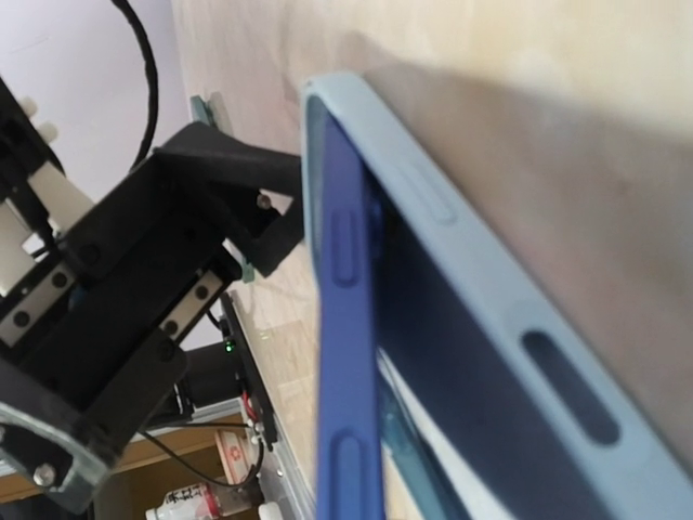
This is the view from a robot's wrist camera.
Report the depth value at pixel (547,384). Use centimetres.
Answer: 6.3
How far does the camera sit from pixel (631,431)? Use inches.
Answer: 2.5
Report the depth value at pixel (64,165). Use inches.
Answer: 24.6
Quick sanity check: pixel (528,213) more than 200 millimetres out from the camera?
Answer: no
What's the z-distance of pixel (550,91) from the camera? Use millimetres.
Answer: 71
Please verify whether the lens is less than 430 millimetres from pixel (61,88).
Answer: no
